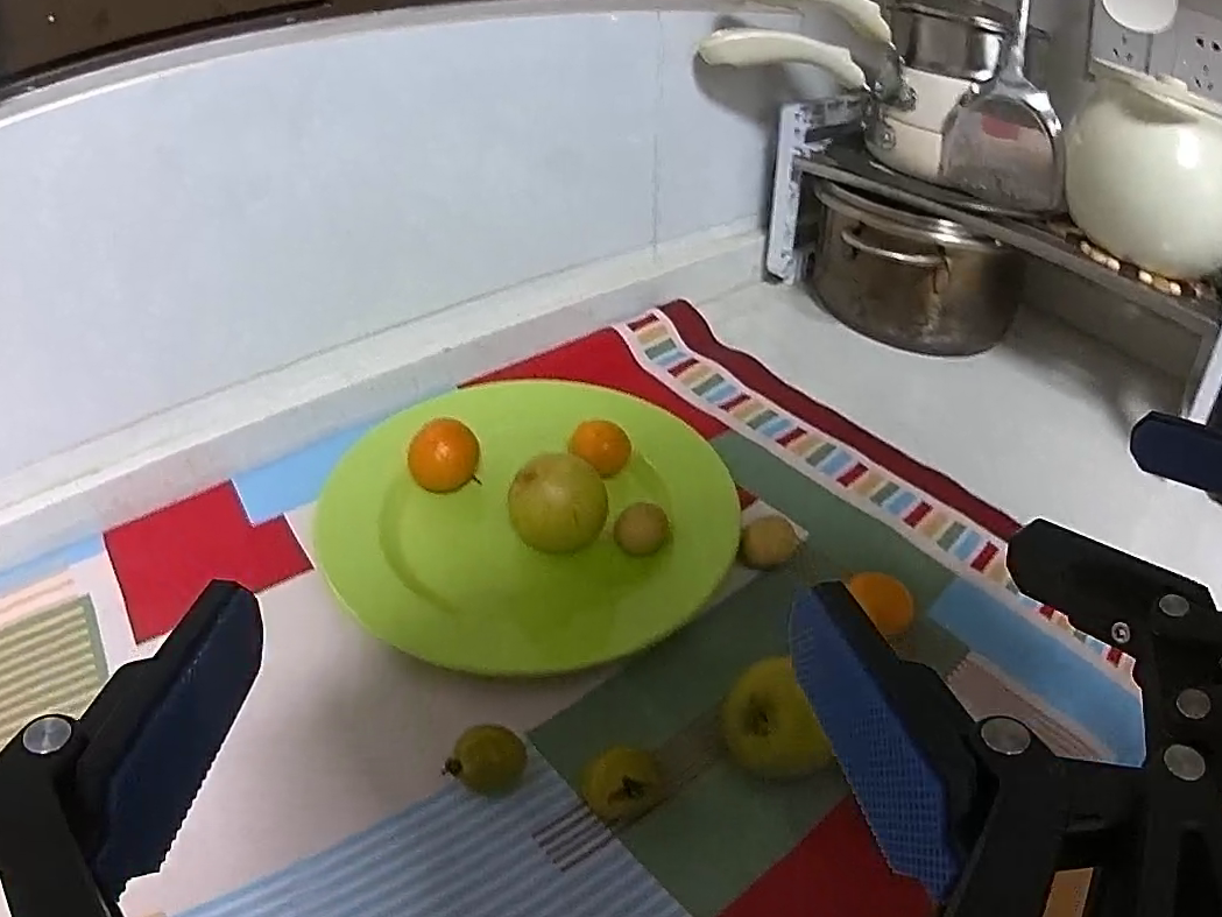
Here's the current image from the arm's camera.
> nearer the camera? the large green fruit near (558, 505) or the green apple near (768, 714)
The green apple is closer to the camera.
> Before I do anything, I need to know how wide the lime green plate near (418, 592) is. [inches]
8.5 in or so.
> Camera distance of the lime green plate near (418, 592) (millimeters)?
It's about 330 mm away.
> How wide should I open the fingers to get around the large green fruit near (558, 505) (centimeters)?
I'd estimate 4.9 cm.
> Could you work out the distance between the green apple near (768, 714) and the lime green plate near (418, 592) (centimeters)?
Roughly 17.2 cm in a straight line.
